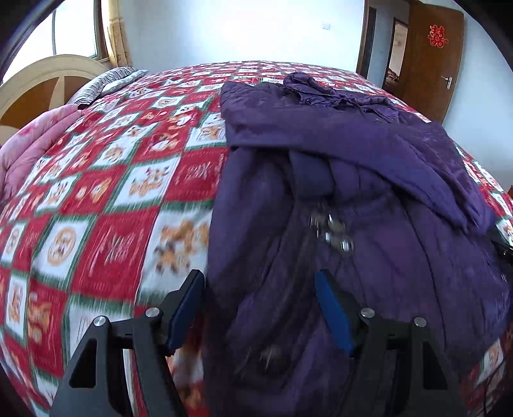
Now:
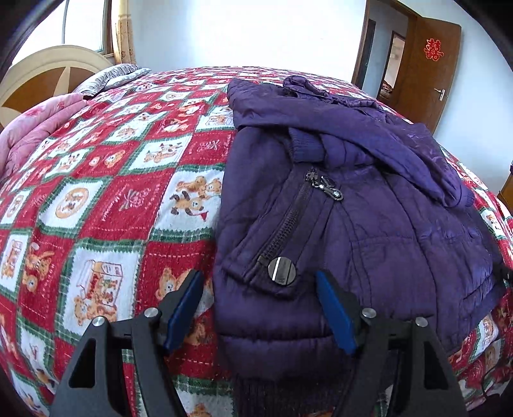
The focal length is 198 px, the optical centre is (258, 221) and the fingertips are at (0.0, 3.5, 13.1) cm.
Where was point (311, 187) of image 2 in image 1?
[316, 240]
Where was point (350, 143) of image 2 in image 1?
[364, 169]
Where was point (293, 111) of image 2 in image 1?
[296, 127]
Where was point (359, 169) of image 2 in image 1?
[374, 200]
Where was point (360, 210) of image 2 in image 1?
[374, 266]
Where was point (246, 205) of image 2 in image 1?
[238, 269]
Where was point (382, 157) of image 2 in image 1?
[403, 185]
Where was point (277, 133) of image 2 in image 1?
[276, 154]
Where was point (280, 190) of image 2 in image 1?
[278, 245]
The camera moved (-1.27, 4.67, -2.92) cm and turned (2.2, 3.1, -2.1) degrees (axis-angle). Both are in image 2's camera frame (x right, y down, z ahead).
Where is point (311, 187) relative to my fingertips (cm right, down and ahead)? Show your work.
In image 1: (316, 240)
Lens distortion: small
With the camera's turn undone = (316, 240) rotated by (-2.2, -3.1, 2.1) degrees = (304, 249)
Shift in y = 249 − 187 = 62 px
Pixels from centre = 249 − 221 = 28 px
Depth = (focal length × move down − pixels from centre × move ahead) / shift = (198 × 4.67 − 28 × (-2.92)) / 62 = (924.66 − (-81.76)) / 62 = 1006.42 / 62 = 16.2 cm
Right of the camera ≈ 4.6 cm
Down from the camera ≈ -2.8 cm
Offset = (right, down, depth) − fingertips = (4.6, -2.8, 16.2) − (0.0, 3.5, 13.1) = (4.6, -6.3, 3.1) cm
Between the fingers? no
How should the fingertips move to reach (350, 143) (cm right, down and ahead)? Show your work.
In image 1: (364, 169)
Lens distortion: too large to triangulate
Estimated depth ≈ 18.2 cm
Right of the camera ≈ 9.8 cm
Down from the camera ≈ -8.2 cm
Offset = (right, down, depth) − fingertips = (9.8, -8.2, 18.2) − (0.0, 3.5, 13.1) = (9.8, -11.7, 5.1) cm
Between the fingers? no
